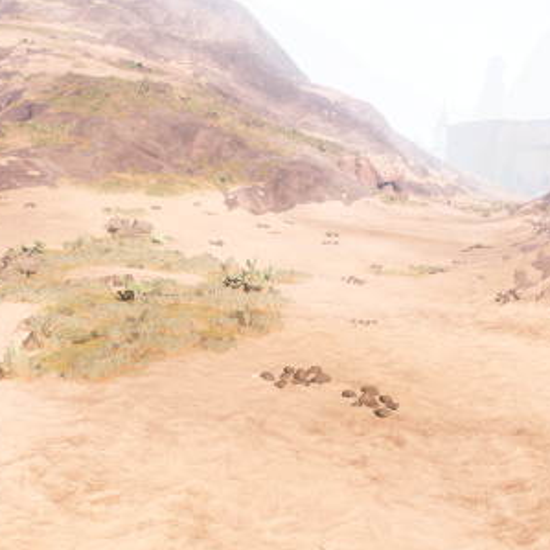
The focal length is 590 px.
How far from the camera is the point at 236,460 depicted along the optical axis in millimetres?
5366

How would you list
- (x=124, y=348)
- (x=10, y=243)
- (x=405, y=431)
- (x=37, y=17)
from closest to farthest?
(x=405, y=431), (x=124, y=348), (x=10, y=243), (x=37, y=17)

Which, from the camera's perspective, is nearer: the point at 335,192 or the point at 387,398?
the point at 387,398

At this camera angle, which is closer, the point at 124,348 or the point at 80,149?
the point at 124,348

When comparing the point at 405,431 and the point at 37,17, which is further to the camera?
the point at 37,17

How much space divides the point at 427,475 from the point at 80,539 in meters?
2.77

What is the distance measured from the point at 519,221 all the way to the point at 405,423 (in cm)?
2330

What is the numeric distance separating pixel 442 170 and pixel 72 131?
175 feet

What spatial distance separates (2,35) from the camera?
43.2m

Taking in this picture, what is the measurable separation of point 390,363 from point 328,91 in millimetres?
62062

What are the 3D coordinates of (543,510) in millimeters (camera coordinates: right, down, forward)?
(2187, 1903, 4552)

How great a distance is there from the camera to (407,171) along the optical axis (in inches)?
2106

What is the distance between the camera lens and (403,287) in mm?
13074

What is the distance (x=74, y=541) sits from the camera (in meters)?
4.27

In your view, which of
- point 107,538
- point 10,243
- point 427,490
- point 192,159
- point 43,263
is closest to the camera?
point 107,538

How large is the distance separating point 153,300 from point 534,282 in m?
7.42

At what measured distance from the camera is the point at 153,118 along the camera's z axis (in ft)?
98.2

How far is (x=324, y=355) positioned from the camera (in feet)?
27.0

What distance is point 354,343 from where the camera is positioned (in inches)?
348

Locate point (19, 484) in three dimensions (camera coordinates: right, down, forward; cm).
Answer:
(-195, 163, 499)

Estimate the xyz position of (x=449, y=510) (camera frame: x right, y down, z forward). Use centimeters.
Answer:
(140, 186, 456)

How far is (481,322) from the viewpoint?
1025cm

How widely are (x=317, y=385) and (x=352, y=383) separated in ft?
1.47
